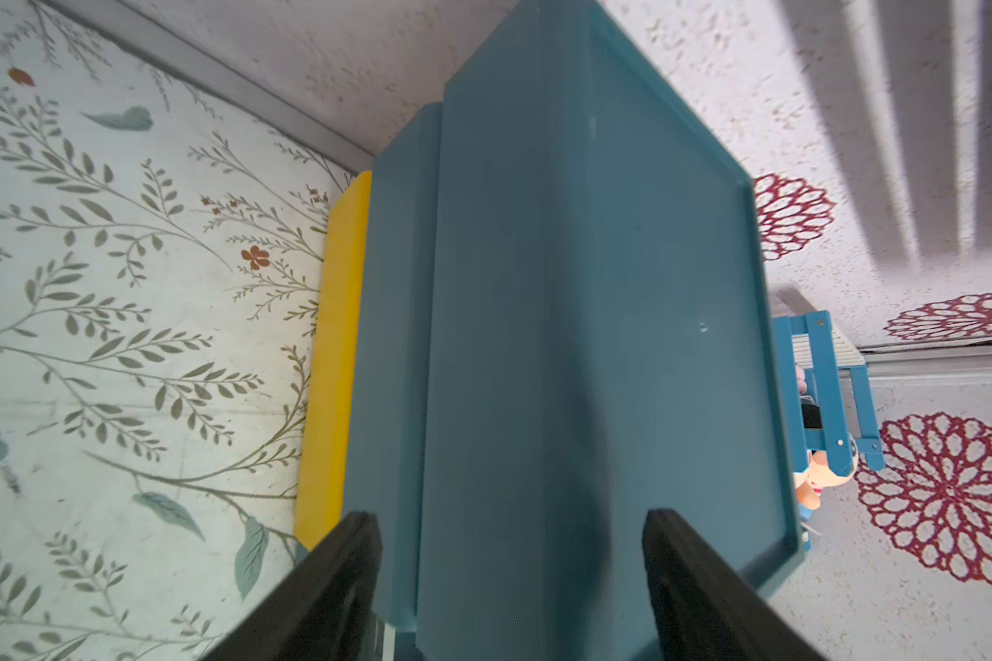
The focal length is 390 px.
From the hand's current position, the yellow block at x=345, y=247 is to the left.
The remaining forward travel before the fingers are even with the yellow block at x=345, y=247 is 6.2 in.
